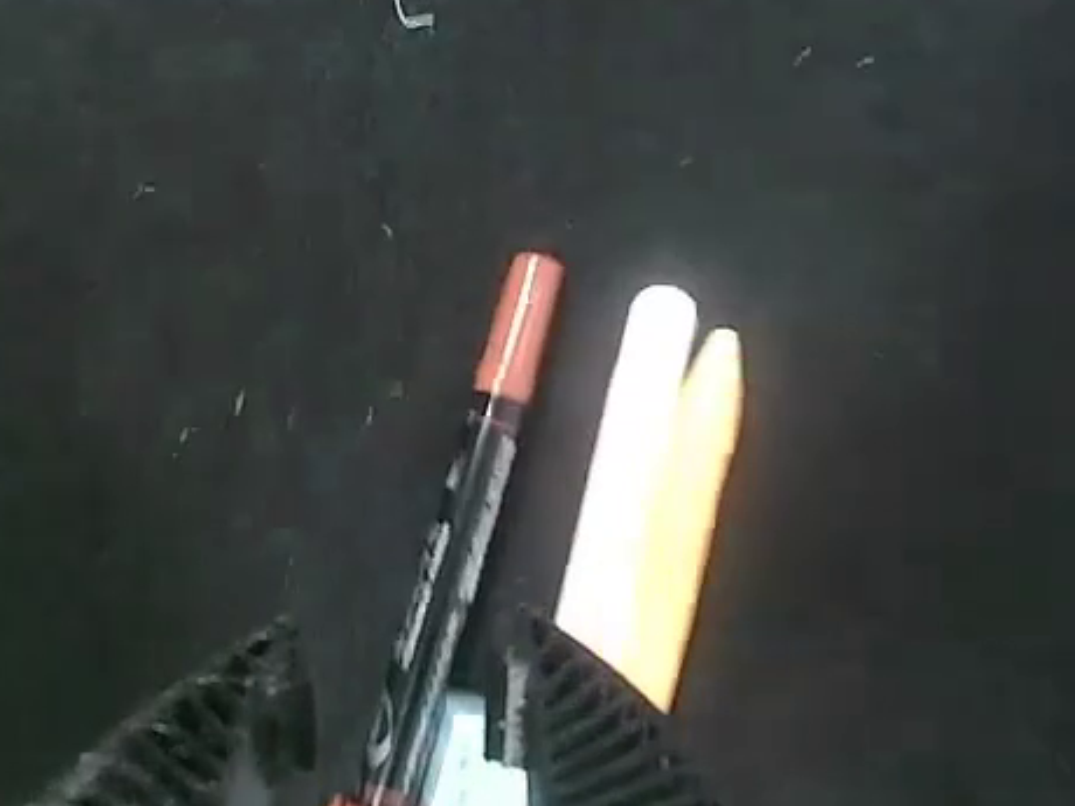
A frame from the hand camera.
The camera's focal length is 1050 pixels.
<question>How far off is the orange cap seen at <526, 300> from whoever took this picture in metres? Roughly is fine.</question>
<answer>0.18 meters</answer>
